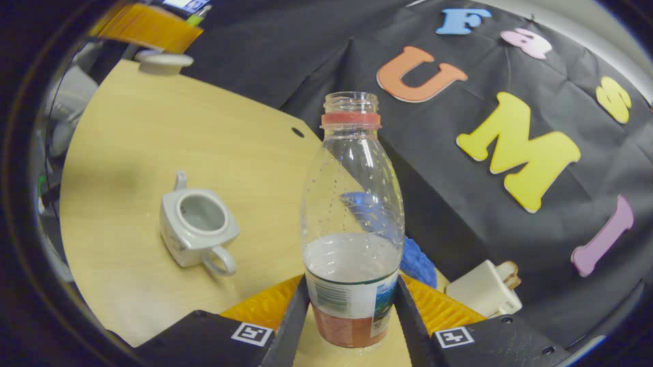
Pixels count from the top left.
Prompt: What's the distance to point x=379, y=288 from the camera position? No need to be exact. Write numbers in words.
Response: ten centimetres

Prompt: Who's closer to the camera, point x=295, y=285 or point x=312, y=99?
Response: point x=295, y=285

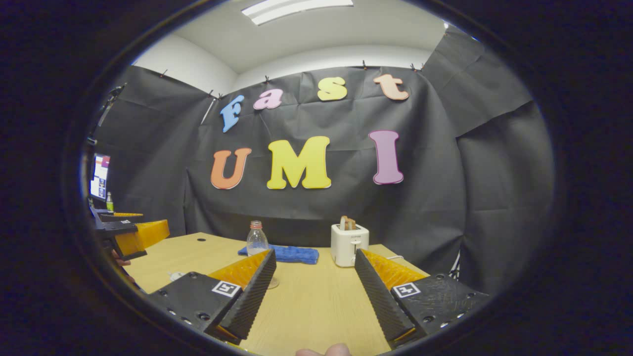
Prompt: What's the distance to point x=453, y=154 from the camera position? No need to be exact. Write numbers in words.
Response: sixty-two centimetres

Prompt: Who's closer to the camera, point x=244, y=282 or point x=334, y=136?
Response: point x=244, y=282

